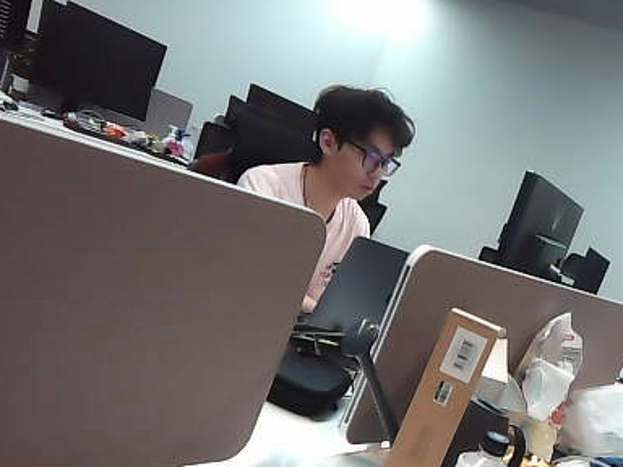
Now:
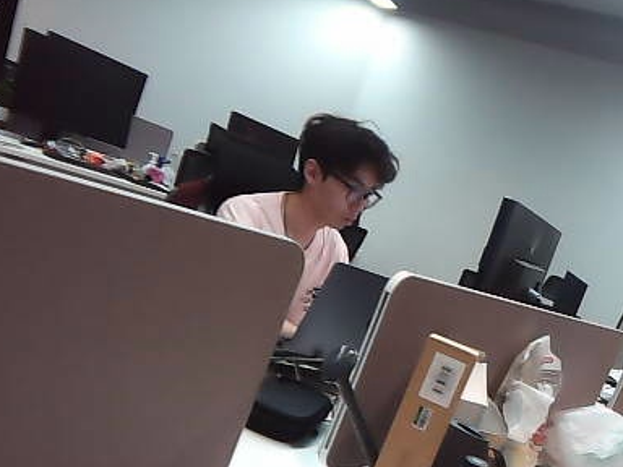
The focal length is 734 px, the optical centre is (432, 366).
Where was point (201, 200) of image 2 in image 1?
[222, 172]
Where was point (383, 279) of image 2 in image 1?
[404, 254]
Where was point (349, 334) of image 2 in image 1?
[370, 309]
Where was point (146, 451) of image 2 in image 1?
[169, 422]
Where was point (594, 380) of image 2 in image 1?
[614, 359]
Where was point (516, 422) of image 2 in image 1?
[536, 399]
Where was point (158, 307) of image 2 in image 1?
[181, 277]
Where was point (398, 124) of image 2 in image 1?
[416, 96]
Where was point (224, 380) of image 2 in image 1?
[246, 352]
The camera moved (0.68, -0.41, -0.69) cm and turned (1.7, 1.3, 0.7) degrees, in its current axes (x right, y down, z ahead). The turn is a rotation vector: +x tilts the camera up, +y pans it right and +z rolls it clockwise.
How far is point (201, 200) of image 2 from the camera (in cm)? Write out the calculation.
Match in image 1: (222, 172)
Lens distortion: small
Corrected for the turn = (222, 172) rotated by (-1.7, -1.3, -0.7) degrees = (203, 197)
Shift in y = 197 - 200 = -3 px, too small to triangulate
Estimated depth: about 205.4 cm
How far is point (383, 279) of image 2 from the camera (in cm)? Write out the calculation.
Match in image 1: (404, 254)
Lens distortion: small
Corrected for the turn = (404, 254) rotated by (-1.7, -1.3, -0.7) degrees = (386, 277)
Shift in x = 386 - 383 = 3 px, too small to triangulate
Estimated depth: about 141.3 cm
